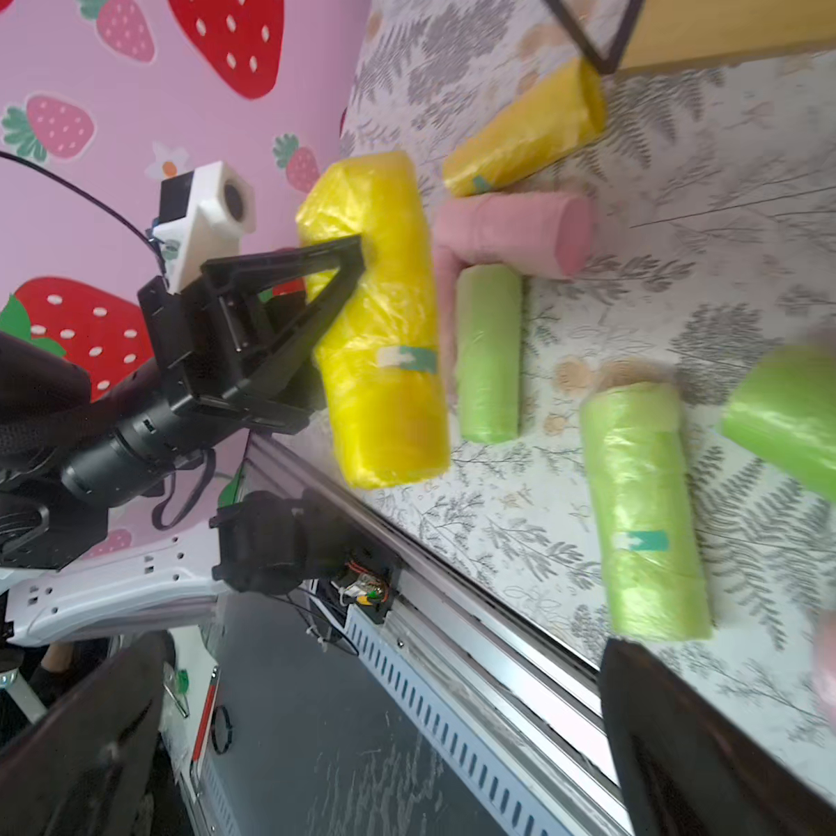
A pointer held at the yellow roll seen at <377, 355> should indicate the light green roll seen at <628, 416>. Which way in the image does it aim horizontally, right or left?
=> Right
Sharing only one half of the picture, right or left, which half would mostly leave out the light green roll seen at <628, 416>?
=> Left
